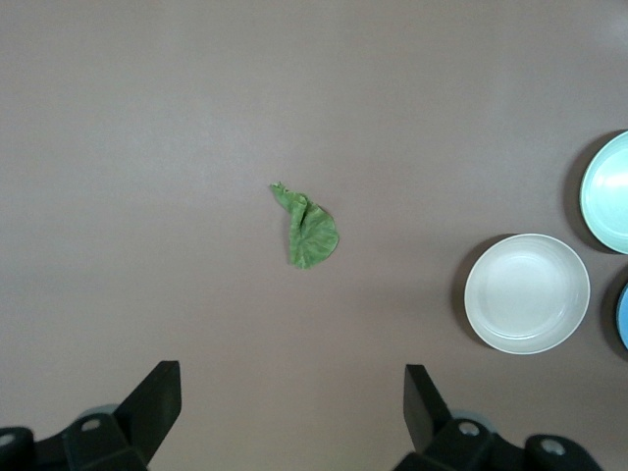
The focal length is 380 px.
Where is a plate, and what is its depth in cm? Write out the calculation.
Position in the image: (526, 289)
Opposite edges: (464, 293), (589, 293)
Size in pixels = 589 - 464 = 125 px
True size ≈ 19.7 cm
Distance = focal length * true size / size in pixels = 380 * 19.7 / 125 = 59.9 cm
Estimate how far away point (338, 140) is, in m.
0.601
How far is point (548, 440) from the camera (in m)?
0.098
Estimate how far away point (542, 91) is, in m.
0.583
